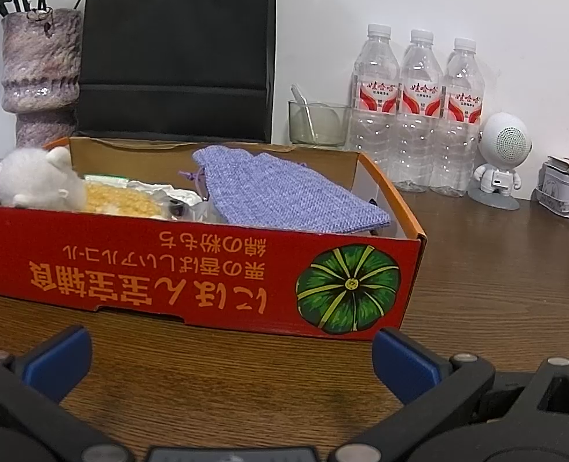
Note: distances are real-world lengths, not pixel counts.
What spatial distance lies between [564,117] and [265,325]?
63.5 cm

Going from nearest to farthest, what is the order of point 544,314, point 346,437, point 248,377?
point 346,437 → point 248,377 → point 544,314

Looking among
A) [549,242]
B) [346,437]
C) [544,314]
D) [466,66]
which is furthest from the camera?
[466,66]

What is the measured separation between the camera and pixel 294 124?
58.2 cm

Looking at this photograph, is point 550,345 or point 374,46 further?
point 374,46

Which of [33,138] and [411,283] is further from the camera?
[33,138]

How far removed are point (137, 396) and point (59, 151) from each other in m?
0.16

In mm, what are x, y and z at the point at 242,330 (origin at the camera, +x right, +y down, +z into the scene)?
(-25, 61, 258)

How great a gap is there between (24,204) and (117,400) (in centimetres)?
13.3

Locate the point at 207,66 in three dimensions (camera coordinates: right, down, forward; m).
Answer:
(-0.092, -0.203, 0.497)

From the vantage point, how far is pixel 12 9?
1.717 ft

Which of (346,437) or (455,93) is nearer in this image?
(346,437)

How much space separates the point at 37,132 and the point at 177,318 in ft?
1.47

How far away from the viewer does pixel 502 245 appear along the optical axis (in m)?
0.44

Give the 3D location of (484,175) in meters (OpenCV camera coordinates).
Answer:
(0.301, -0.082, 0.593)

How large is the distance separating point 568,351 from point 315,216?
21.3 centimetres

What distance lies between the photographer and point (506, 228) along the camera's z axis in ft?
1.63

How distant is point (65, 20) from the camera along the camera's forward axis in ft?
1.63

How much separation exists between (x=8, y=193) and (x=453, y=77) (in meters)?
0.56

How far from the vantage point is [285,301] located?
24.8 centimetres

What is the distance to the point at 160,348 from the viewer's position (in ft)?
0.77

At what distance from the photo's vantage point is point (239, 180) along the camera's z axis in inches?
12.60

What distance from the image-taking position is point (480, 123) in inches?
23.44
